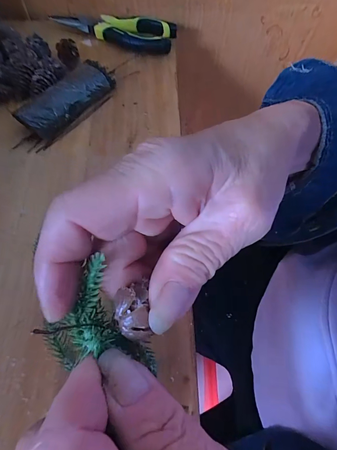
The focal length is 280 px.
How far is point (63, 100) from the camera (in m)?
0.269
